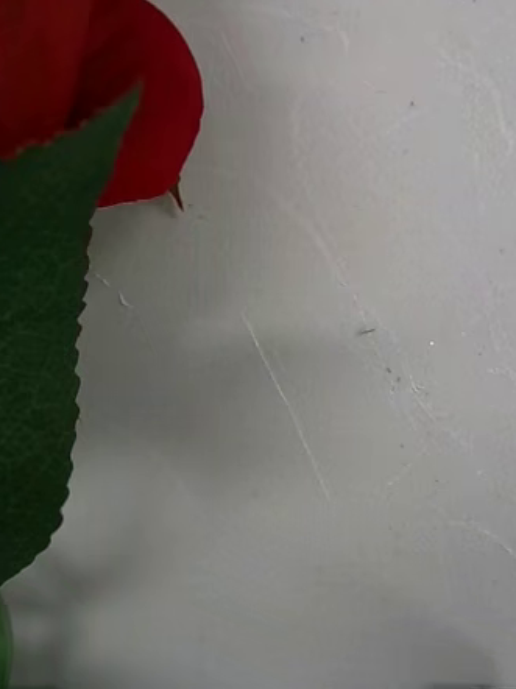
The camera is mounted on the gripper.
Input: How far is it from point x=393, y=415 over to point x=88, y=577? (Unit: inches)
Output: 2.2
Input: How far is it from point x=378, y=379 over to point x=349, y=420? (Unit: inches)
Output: 0.3
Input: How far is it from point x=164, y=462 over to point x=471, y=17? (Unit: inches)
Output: 3.2
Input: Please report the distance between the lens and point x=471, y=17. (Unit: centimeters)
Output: 9.4
